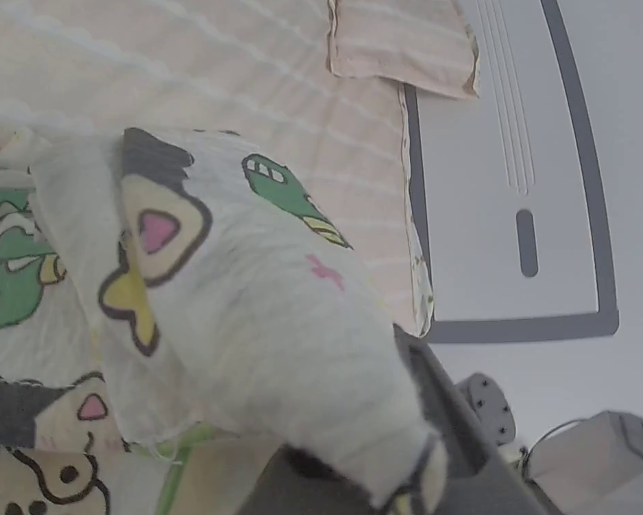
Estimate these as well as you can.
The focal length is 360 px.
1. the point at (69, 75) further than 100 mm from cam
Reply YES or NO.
YES
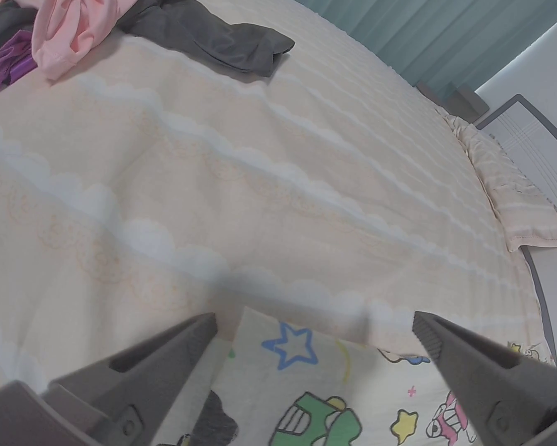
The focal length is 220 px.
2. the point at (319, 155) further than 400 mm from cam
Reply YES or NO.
NO
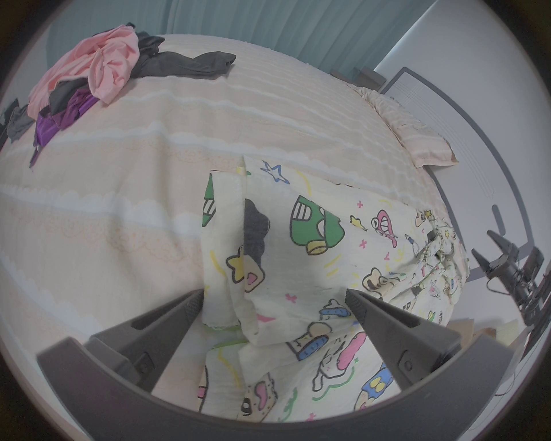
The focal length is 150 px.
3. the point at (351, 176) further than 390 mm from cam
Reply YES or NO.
NO
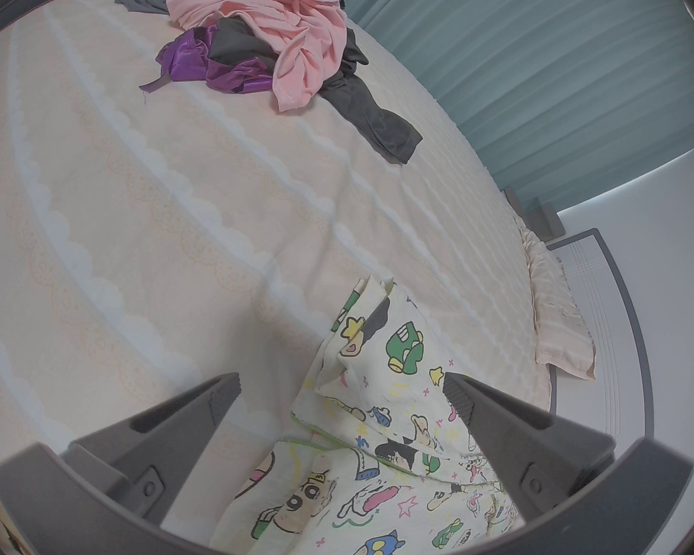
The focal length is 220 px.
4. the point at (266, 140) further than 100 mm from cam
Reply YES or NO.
YES
